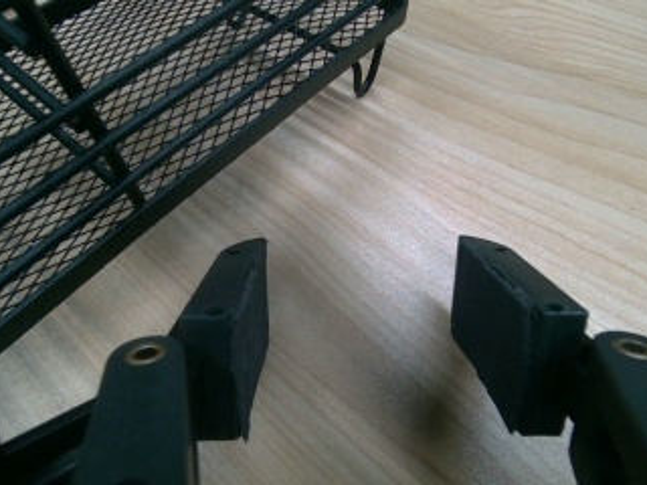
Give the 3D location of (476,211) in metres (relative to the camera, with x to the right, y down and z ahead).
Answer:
(0.044, -0.009, 0.127)

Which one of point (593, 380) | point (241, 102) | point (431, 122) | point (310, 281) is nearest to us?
point (593, 380)

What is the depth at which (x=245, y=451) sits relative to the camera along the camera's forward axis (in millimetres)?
95

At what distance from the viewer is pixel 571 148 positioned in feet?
0.46

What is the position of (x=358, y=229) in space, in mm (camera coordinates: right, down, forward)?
(10, -4, 124)

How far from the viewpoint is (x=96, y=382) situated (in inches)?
4.04

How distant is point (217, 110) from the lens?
0.09 m

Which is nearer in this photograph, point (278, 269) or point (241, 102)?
point (241, 102)

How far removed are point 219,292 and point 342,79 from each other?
110 mm

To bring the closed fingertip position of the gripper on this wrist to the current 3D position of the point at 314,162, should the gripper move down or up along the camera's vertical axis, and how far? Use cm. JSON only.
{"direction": "up", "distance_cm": 3.1}

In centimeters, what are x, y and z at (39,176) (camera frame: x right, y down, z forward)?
(-8.8, -2.0, 13.5)

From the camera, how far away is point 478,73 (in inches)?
6.22

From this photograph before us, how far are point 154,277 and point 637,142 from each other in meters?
0.15

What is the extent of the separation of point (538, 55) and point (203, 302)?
0.520ft

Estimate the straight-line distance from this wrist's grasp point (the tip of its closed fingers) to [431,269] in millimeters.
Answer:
20

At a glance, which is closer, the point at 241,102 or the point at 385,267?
the point at 241,102

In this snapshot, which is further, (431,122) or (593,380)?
(431,122)

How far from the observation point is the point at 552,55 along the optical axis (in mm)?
163

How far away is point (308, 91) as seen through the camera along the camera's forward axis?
11.1 centimetres

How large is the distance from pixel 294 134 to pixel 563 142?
8.7 cm

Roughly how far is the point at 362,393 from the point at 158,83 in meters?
0.13

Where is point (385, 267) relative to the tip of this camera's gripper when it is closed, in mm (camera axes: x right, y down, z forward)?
(7, 0, 5)

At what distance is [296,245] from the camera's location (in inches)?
4.78

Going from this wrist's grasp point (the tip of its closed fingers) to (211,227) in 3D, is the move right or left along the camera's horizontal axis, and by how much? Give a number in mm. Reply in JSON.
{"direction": "left", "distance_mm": 41}

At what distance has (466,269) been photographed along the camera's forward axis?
0.09 m

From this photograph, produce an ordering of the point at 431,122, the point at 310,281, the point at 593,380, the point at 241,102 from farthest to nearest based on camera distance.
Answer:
the point at 431,122, the point at 310,281, the point at 241,102, the point at 593,380

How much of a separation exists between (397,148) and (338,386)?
76 mm
